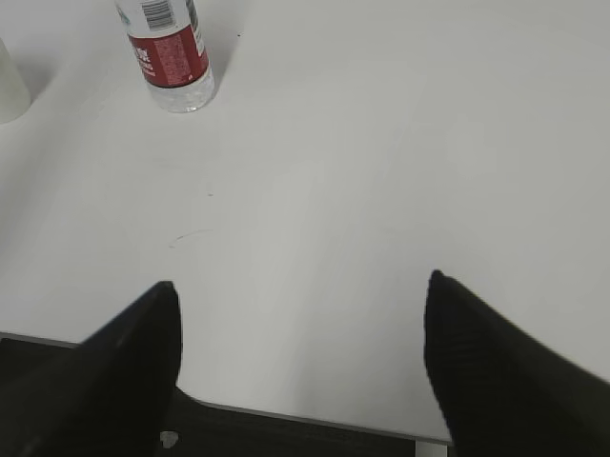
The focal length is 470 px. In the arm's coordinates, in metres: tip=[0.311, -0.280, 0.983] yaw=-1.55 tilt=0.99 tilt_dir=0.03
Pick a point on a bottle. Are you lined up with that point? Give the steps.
Bottle: pixel (172, 52)
Going straight down, the gripper lands at: (305, 426)
Error right in the image ≈ -0.105 m
Error up in the image ≈ 0.284 m
Image right, in the arm's axes = (cos(yaw), sin(yaw)) = (cos(-1.55), sin(-1.55)) = (0.021, -1.000)
Image up, in the arm's axes = (-sin(yaw), cos(yaw)) = (1.000, 0.021)
Move = error right × image right + error up × image up = -0.105 × (0.021, -1.000) + 0.284 × (1.000, 0.021) = (0.282, 0.111) m
Goal = tip + move = (0.311, -0.280) + (0.282, 0.111) = (0.593, -0.169) m
Distance to move = √(0.282² + 0.111²) = 0.303 m
Lined up (within 0.02 m)? 0.303 ≥ 0.02, so no
